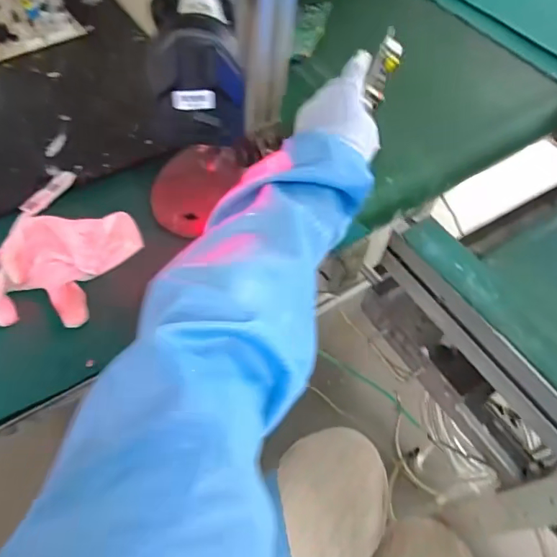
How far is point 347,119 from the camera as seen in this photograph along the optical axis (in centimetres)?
43.5

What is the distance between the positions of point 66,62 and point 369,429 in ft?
3.204

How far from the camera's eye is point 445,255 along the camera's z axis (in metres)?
0.452

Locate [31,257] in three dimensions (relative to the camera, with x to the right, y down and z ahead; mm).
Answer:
(-225, -19, 415)

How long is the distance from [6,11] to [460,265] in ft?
2.325

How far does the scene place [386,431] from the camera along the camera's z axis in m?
1.133

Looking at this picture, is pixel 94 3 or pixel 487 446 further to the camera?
pixel 94 3

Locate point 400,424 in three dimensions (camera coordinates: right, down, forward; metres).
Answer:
(0.289, 0.346, 1.140)

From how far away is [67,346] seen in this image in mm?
398

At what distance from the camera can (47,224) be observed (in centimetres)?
43.8

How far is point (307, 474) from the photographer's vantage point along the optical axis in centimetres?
58.9

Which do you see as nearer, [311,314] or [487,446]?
[311,314]

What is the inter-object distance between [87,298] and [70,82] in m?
0.320

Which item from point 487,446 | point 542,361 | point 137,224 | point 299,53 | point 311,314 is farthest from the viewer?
point 299,53

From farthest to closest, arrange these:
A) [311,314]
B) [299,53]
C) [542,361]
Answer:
[299,53] > [542,361] > [311,314]

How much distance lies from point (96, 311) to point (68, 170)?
0.176 meters

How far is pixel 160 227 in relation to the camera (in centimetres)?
46.5

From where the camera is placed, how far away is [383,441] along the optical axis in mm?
1118

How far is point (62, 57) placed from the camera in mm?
607

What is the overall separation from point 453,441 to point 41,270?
1.900 ft

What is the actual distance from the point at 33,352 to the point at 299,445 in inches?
14.84

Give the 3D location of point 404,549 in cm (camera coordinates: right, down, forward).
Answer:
(16.1, 34.6, 61.8)

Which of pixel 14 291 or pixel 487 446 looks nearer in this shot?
pixel 14 291
